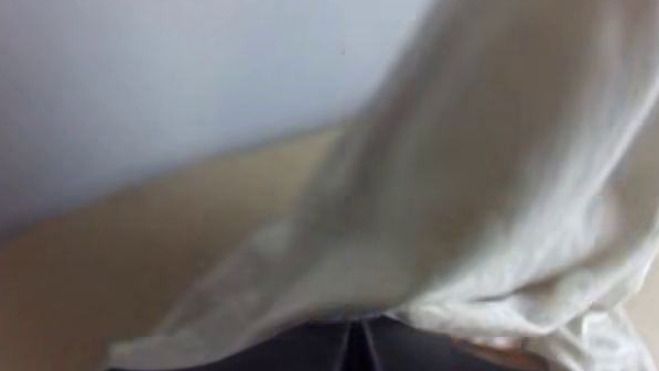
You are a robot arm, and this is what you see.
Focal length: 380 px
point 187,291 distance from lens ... 27.7 cm
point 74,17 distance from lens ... 33.4 cm
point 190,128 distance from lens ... 49.4 cm
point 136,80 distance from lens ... 42.0 cm
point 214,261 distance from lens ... 30.2 cm
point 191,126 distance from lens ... 49.4 cm
